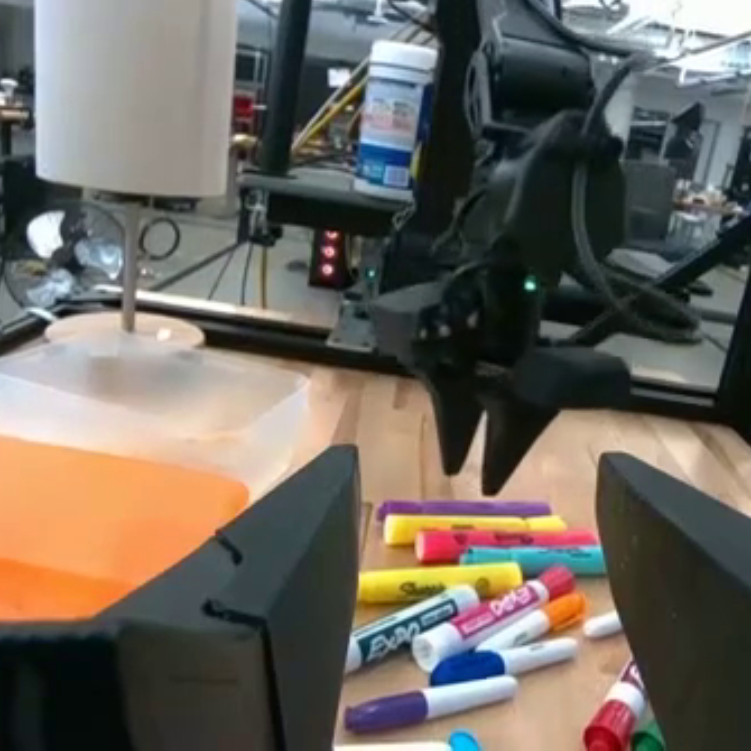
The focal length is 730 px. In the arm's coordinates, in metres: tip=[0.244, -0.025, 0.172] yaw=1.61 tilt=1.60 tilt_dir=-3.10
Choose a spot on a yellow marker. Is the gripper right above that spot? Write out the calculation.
Yellow marker: pixel (393, 583)
Spot straight below the gripper: below the picture
Offset right in the picture: about 0.000 m
Offset up in the picture: about 0.218 m
Picture right, in the arm's axes = (cos(yaw), sin(yaw)) = (cos(1.61), sin(1.61)) = (-0.039, 0.999)
Picture up, in the arm's axes = (-sin(yaw), cos(yaw)) = (-0.999, -0.039)
Move = offset right * picture right + offset up * picture up = 0.000 * (-0.039, 0.999) + 0.218 * (-0.999, -0.039) = (-0.218, -0.009) m
Target = tip + move = (0.244, -0.025) + (-0.218, -0.009) = (0.026, -0.034) m
Distance to move = sqrt((-0.218)^2 + (-0.009)^2) = 0.218 m
Lined up (within 0.02 m)? 0.218 >= 0.02, so no
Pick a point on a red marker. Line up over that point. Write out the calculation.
Red marker: pixel (622, 707)
Spot straight below the gripper: below the picture
Offset right in the picture: about 0.099 m
Offset up in the picture: about 0.144 m
Picture right, in the arm's axes = (cos(yaw), sin(yaw)) = (cos(1.61), sin(1.61)) = (-0.039, 0.999)
Picture up, in the arm's axes = (-sin(yaw), cos(yaw)) = (-0.999, -0.039)
Move = offset right * picture right + offset up * picture up = 0.099 * (-0.039, 0.999) + 0.144 * (-0.999, -0.039) = (-0.148, 0.093) m
Target = tip + move = (0.244, -0.025) + (-0.148, 0.093) = (0.096, 0.068) m
Distance to move = sqrt((-0.148)^2 + 0.093^2) = 0.175 m
Lined up before moving (within 0.02 m)? 0.175 >= 0.02, so no
